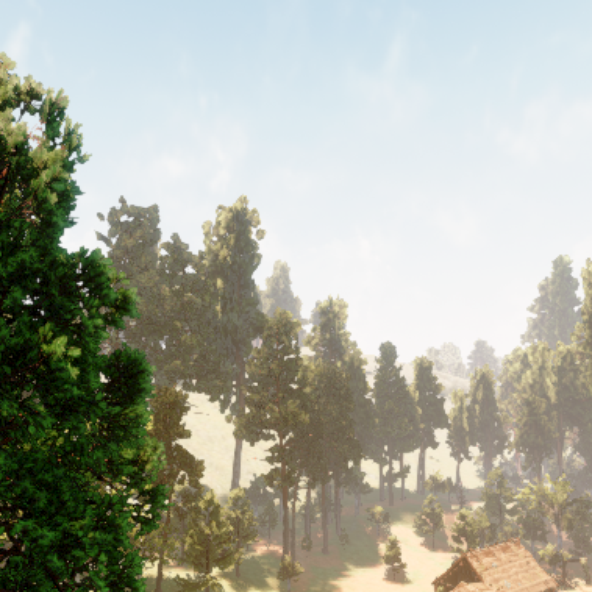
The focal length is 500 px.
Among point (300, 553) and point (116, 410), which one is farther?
point (300, 553)

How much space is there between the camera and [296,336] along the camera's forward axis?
248 feet

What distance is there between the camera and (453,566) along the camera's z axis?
60390 mm

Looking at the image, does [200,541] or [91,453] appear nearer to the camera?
[91,453]

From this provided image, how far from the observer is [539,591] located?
200 ft

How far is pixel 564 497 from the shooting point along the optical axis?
266ft

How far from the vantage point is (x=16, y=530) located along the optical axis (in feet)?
22.5

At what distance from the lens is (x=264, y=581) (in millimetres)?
62402

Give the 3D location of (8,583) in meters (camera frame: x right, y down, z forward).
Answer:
(-6.31, 6.31, 9.67)

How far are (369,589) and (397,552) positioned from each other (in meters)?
8.37

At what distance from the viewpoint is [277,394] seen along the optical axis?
7175 centimetres

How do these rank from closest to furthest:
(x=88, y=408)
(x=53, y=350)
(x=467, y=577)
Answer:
1. (x=53, y=350)
2. (x=88, y=408)
3. (x=467, y=577)

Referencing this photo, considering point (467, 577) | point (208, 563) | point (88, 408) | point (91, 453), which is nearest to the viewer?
point (88, 408)

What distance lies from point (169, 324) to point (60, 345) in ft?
228

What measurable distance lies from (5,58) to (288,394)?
59.9 m

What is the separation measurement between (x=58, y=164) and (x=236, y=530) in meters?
63.2

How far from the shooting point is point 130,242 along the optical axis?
253 feet

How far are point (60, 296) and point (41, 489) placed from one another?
3945mm

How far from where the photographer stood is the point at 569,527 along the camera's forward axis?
79446 mm

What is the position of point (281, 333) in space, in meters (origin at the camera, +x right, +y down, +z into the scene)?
(-2.54, 5.90, 73.84)

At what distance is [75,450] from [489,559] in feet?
214

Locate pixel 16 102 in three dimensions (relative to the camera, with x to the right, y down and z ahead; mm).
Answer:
(-10382, -7063, 17987)

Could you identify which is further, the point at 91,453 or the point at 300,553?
the point at 300,553
